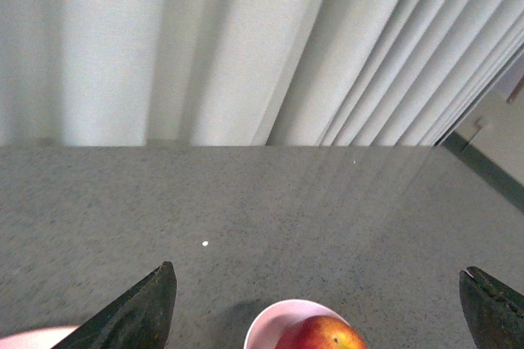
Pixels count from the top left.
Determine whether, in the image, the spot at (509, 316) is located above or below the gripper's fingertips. In the image, the spot at (509, 316) is below the gripper's fingertips.
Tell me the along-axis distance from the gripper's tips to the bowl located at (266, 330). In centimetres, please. 13.0 centimetres or so.
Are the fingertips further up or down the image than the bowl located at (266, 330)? The fingertips are further up in the image.
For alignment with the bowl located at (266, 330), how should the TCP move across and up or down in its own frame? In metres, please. Move the gripper 0.022 metres to the left and 0.177 metres down.
